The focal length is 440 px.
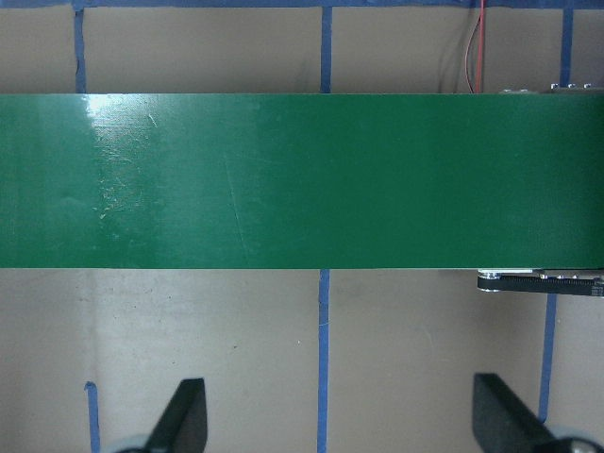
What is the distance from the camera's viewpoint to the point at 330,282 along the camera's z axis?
1.498 ft

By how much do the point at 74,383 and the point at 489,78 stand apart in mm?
533

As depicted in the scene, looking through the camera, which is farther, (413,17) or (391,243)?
(413,17)

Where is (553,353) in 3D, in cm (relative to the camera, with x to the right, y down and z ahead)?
(26.6, 13.5, 46.6)

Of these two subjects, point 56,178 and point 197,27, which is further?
point 197,27

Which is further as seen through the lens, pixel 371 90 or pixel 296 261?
pixel 371 90

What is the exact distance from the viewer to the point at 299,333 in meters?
0.46

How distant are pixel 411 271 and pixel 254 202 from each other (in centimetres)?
18.6

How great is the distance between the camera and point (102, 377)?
0.47m

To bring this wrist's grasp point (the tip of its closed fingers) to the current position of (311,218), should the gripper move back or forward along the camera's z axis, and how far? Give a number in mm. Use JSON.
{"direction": "forward", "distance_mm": 216}

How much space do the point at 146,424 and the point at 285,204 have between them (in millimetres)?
296

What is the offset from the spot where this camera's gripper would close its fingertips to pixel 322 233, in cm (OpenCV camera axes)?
(0.4, -5.2, 21.7)

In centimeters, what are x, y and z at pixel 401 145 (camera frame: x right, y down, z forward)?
(8.2, -6.8, 36.9)

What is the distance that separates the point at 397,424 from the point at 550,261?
23.5 centimetres

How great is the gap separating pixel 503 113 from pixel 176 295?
0.35 m

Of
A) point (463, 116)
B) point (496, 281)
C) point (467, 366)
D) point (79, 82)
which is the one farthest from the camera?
point (467, 366)

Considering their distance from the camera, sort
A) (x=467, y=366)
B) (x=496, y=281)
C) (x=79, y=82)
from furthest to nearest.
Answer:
(x=467, y=366)
(x=79, y=82)
(x=496, y=281)

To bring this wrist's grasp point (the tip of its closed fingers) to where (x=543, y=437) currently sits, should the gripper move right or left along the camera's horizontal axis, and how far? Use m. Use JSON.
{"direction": "right", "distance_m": 0.049}

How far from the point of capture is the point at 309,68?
0.43 meters

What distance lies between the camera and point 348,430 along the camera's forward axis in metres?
0.47

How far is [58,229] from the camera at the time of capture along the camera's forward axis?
37.7 centimetres

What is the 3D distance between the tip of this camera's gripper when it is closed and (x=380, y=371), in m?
0.33

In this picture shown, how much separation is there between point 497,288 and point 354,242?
0.15 meters

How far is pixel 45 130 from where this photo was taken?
368 mm

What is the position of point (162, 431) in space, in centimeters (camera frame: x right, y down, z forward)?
(-3.6, 5.3, 11.3)

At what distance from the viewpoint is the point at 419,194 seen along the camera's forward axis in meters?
0.37

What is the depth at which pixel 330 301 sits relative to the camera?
0.46m
